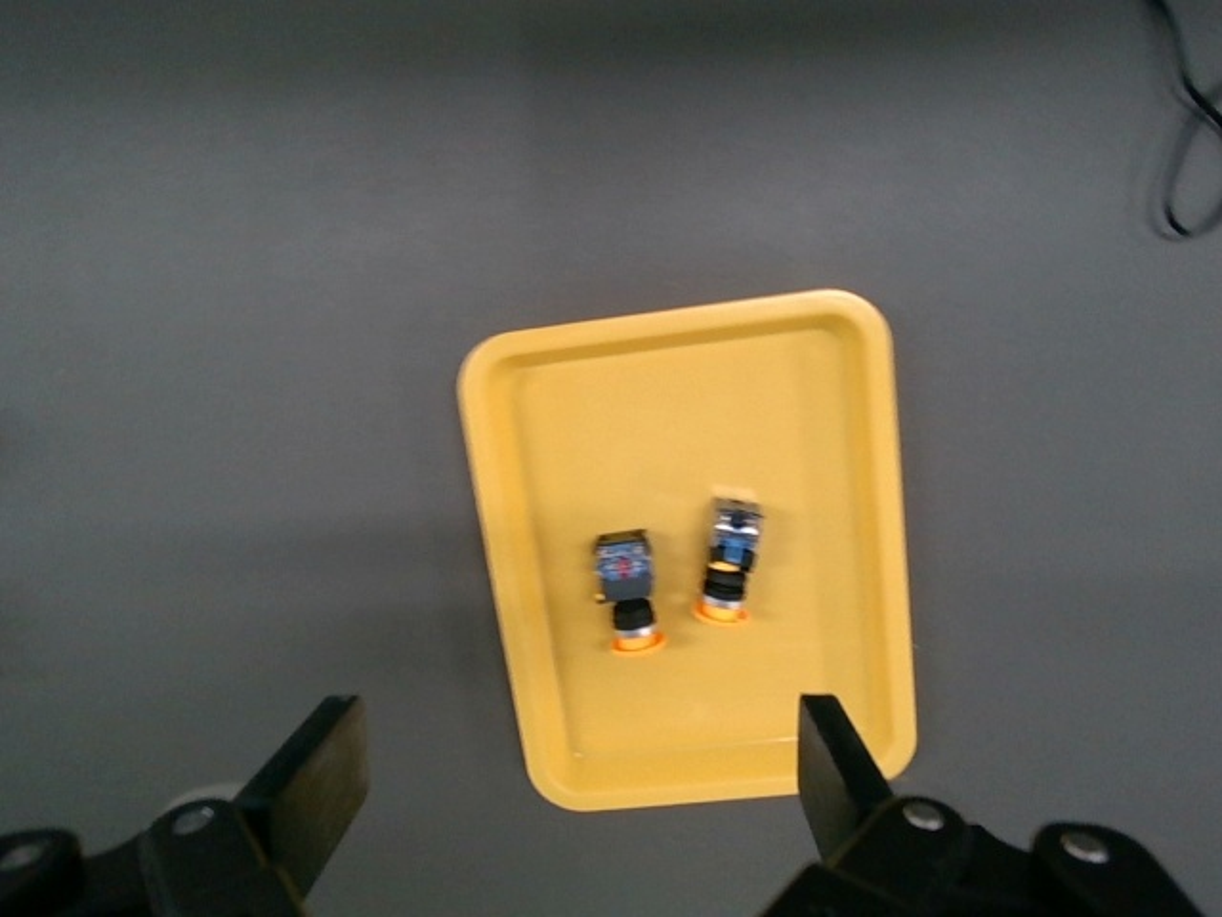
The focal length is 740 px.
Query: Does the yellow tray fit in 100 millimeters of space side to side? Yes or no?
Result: no
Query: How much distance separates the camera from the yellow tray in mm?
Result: 491
